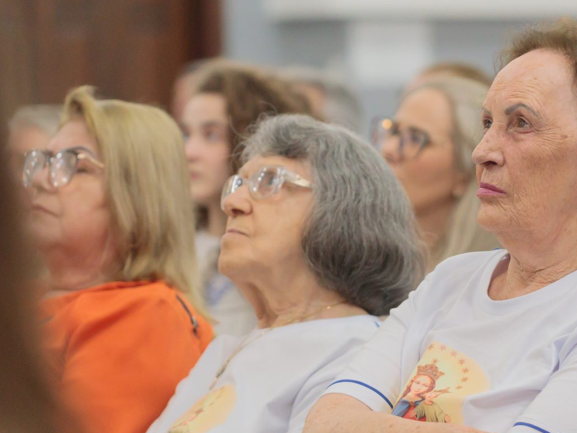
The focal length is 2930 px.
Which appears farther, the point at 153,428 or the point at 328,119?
the point at 328,119

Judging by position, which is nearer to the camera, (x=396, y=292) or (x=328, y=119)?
(x=396, y=292)

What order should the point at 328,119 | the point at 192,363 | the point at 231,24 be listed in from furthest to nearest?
the point at 231,24 → the point at 328,119 → the point at 192,363

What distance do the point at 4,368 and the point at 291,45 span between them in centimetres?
1415

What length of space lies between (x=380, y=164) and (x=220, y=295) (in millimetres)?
1863

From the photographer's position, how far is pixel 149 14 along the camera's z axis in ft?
51.3

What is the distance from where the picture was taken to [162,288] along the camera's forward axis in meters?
6.07

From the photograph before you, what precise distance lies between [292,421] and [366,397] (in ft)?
1.10

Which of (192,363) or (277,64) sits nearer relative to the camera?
(192,363)

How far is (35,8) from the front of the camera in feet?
49.9

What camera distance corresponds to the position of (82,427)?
1650 millimetres

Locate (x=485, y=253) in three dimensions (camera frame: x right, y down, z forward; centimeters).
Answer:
(35, 7, 520)

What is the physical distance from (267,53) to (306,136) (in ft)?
33.0

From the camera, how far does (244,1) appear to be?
15544 millimetres

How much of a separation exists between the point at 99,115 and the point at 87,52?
9.08 m

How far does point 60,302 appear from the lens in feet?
20.0

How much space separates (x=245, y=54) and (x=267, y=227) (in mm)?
10103

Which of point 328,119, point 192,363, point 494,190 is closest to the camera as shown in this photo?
point 494,190

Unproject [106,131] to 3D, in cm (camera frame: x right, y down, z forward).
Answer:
(-40, -18, 640)

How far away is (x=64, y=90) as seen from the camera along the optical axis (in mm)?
15476

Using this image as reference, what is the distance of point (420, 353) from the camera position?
496 centimetres

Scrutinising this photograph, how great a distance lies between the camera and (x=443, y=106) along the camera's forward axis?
25.2 feet

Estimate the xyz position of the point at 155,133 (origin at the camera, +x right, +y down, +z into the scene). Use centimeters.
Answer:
(-29, -18, 648)
